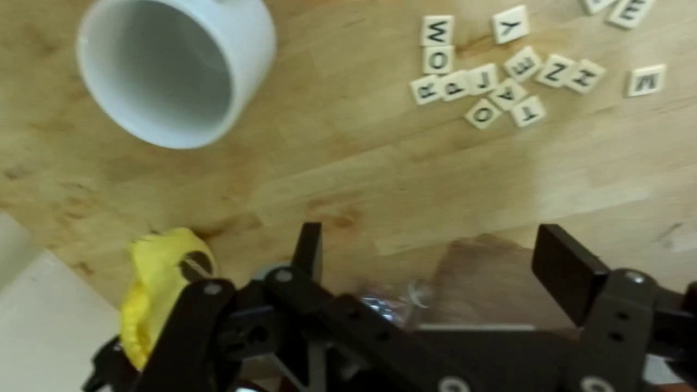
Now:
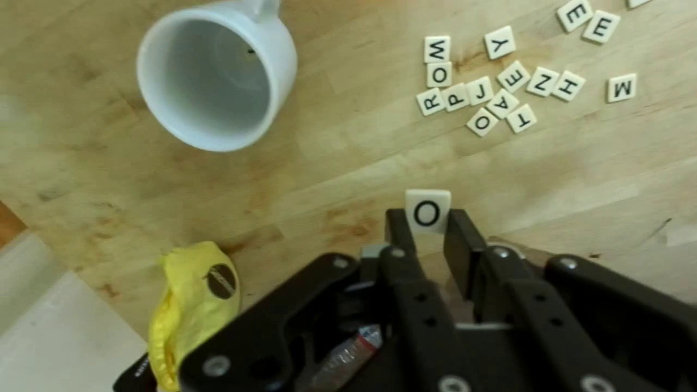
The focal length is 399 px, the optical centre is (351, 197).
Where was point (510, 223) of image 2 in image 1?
[504, 221]
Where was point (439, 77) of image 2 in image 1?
[437, 63]
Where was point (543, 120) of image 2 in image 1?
[551, 114]
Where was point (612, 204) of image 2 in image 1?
[619, 206]
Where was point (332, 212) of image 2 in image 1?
[317, 202]
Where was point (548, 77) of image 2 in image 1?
[562, 66]
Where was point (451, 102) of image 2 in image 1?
[449, 91]
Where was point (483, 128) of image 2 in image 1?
[483, 121]
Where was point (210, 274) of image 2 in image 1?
[183, 262]
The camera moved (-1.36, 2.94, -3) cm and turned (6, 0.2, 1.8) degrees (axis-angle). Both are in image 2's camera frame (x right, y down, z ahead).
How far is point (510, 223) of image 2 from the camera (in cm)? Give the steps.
Same point in image 1: (504, 221)
Lens distortion: small
With the camera's turn undone = (504, 221) rotated by (-6, -0.2, -1.8) degrees = (505, 258)
Disparity in y = 258 - 223 = 35 px
Pixels from centre = 258 - 197 = 61 px
Depth = (focal length * move down - pixels from centre * move ahead) / disparity = (399 * 2.94 - 61 * (-3)) / 35 = (1173.06 - (-183)) / 35 = 1356.06 / 35 = 38.7 cm
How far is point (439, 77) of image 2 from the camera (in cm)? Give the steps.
Same point in image 1: (437, 63)
Lens distortion: small
With the camera's turn undone = (437, 63) rotated by (-6, -0.2, -1.8) degrees = (430, 106)
Disparity in y = 106 - 77 = 29 px
Pixels from centre = 106 - 197 = -91 px
Depth = (focal length * move down - pixels from centre * move ahead) / disparity = (399 * 2.94 - (-91) * (-3)) / 29 = (1173.06 - 273) / 29 = 900.06 / 29 = 31.0 cm
